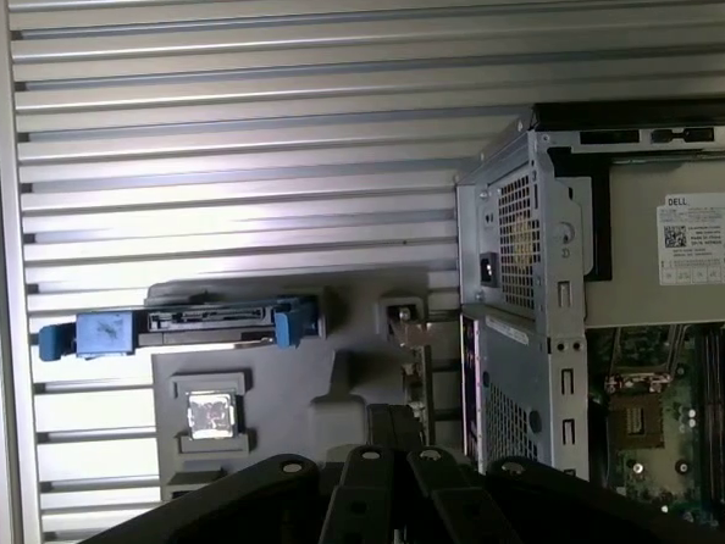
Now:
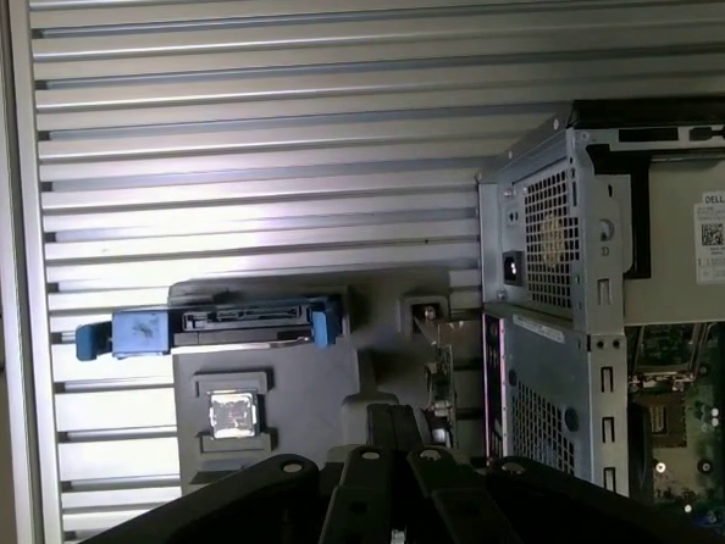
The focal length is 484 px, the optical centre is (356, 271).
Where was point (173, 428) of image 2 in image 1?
[152, 429]
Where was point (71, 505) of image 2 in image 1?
[51, 506]
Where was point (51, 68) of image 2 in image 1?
[32, 70]
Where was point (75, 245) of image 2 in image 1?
[55, 247]
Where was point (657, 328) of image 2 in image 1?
[634, 329]
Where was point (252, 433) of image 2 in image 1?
[230, 434]
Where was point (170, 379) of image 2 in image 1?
[149, 380]
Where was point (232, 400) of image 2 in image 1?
[210, 401]
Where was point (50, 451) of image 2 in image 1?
[30, 452]
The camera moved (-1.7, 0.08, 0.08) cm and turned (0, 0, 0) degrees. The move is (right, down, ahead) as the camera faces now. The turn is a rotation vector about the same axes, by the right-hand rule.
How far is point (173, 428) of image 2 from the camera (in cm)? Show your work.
In image 1: (152, 429)
Lens distortion: small
With the camera's turn undone = (152, 429) rotated by (0, 0, 0) degrees = (152, 429)
Disparity in x = 152 - 173 = -21 px
Pixels from centre = 152 - 356 = -204 px
Depth = (focal length * move right - pixels from centre * move ahead) / disparity = (484 * (-1.7) - (-204) * 0.08) / (-21) = (-822.8 - (-16.32)) / (-21) = -806.48 / (-21) = 38.4 cm
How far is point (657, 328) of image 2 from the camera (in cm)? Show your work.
In image 1: (634, 329)
Lens distortion: small
With the camera's turn undone = (634, 329) rotated by (0, 0, 0) degrees = (634, 329)
Disparity in x = 634 - 657 = -23 px
Pixels from centre = 634 - 356 = 278 px
Depth = (focal length * move right - pixels from centre * move ahead) / disparity = (484 * (-1.7) - 278 * 0.08) / (-23) = (-822.8 - 22.24) / (-23) = -845.04 / (-23) = 36.7 cm
